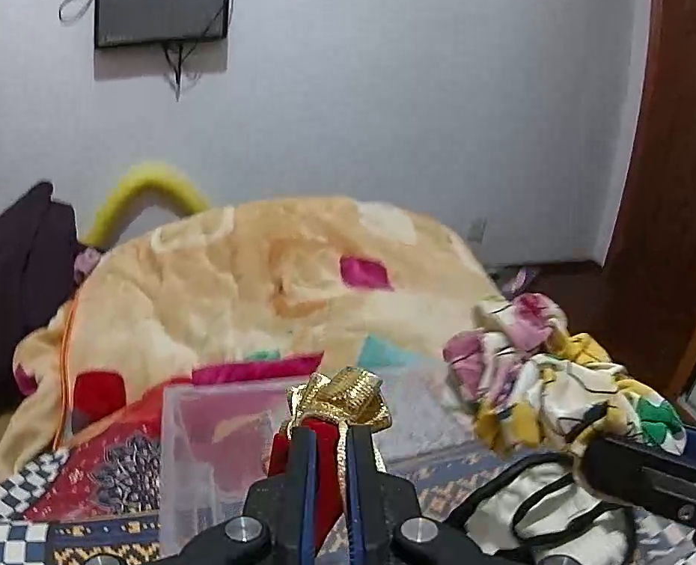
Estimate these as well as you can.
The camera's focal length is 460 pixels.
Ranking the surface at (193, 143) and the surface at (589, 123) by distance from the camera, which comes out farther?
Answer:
the surface at (589, 123)
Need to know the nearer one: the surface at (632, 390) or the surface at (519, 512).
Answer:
the surface at (632, 390)
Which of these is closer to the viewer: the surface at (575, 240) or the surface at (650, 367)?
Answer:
the surface at (650, 367)
